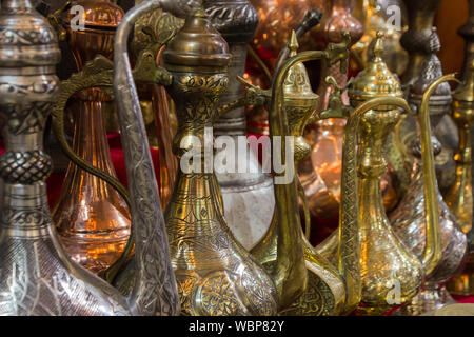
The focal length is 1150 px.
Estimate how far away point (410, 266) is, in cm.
128.6
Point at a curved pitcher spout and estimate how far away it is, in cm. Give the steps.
Location: (430, 181)
Endpoints: (430, 84), (430, 272)
Size in pixels = 272 − 84 = 188 px
Physical size ≈ 21.8 cm
Distance from the camera = focal length × physical size / size in pixels = 1150 × 21.8 / 188 = 133.4 cm
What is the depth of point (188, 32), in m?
1.028
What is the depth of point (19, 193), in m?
0.933
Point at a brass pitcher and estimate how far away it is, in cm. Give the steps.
Location: (199, 192)
Endpoints: (153, 2), (222, 314)
Size in pixels = √((222 − 153)² + (314 − 2)²) = 320 px
Physical size ≈ 29.4 cm
Distance from the camera = focal length × physical size / size in pixels = 1150 × 29.4 / 320 = 105.7 cm
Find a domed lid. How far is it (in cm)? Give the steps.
Location: (375, 78)
Endpoints: (368, 99), (382, 34)
Size in pixels = √((382 − 368)² + (99 − 34)²) = 66 px
Physical size ≈ 7.3 cm
Distance from the camera = focal length × physical size / size in pixels = 1150 × 7.3 / 66 = 127.2 cm
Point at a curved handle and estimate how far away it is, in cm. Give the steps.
Location: (68, 88)
Endpoints: (79, 72), (111, 282)
Size in pixels = √((111 − 79)² + (282 − 72)²) = 212 px
Physical size ≈ 19.4 cm
Distance from the camera = focal length × physical size / size in pixels = 1150 × 19.4 / 212 = 105.2 cm
